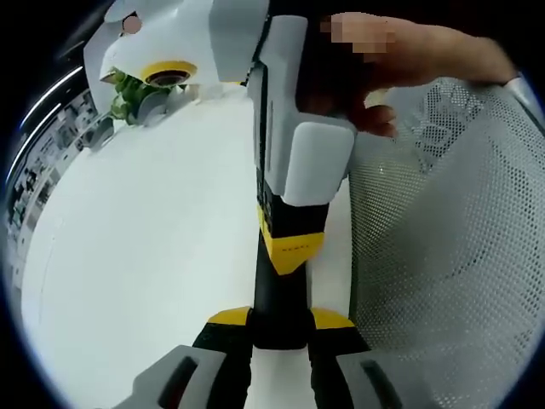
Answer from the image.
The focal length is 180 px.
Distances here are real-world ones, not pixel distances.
Going straight from the spot at column 216, row 172 to the spot at column 321, row 185 covers 17.9 centimeters.
The distance from the camera to the spot at column 271, row 220 comes out to 8.0 centimeters.
Straight-line distance, the spot at column 140, row 310 to the spot at column 297, row 247: 15.6 centimeters.
Comparing the spot at column 252, row 240 with the spot at column 297, row 247, the object at greater depth is the spot at column 252, row 240.
A string stretched from the spot at column 252, row 240 to the spot at column 210, row 238 would measure 4.0 centimeters.
The spot at column 210, row 238 sits 15.6 centimeters from the camera.
The spot at column 140, row 310 is at a depth of 11.1 centimeters.
